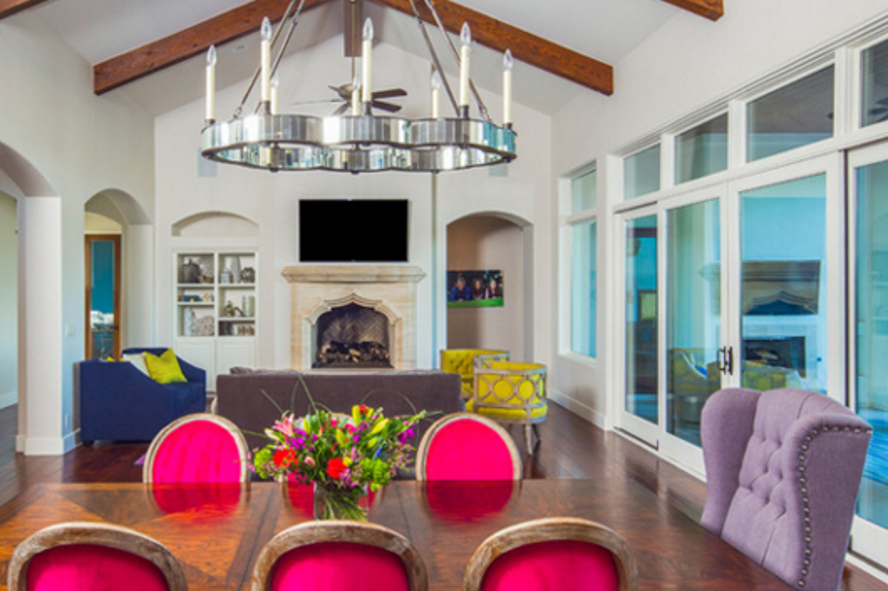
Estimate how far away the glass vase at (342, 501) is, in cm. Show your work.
Endpoints: (313, 500), (368, 509)
Real span ≈ 15.6 cm
Apparent span = √((368 - 313)² + (509 - 500)²) = 56 px
Focal length ≈ 800 px
Distance = focal length · real span / apparent span = 800 · 15.6 / 56 = 222.9 cm
